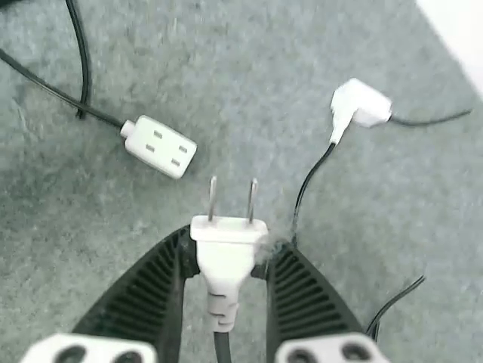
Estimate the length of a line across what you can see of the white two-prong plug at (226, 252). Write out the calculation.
True span ≈ 2.0 cm
Opposite edges: (197, 260), (259, 245)
Span in pixels = sqrt((259 - 197)^2 + (260 - 245)^2) = 64 px
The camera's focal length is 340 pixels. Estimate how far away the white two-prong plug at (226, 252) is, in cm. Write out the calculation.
Distance = focal length * true span / span in pixels = 340 * 2.0 / 64 = 10.6 cm
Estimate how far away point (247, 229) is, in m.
0.11
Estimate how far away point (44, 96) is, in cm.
25.8
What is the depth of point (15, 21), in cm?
25.7
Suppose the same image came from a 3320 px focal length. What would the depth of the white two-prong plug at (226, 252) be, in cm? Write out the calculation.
Distance = focal length * true span / span in pixels = 3320 * 2.0 / 64 = 103.8 cm
